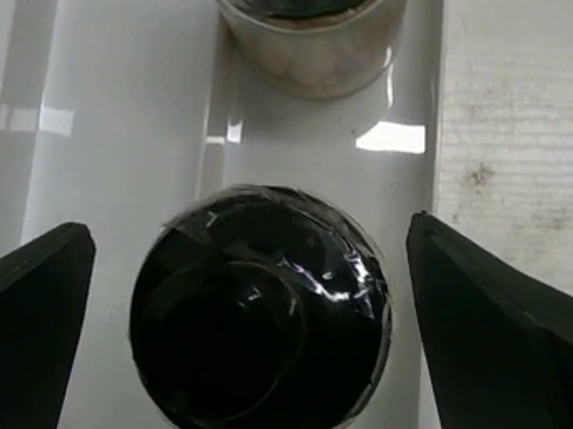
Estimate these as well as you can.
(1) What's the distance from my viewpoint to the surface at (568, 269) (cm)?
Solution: Around 24.5 centimetres
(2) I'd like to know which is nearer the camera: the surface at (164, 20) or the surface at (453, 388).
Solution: The surface at (453, 388)
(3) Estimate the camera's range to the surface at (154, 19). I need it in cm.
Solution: Around 26.6 centimetres
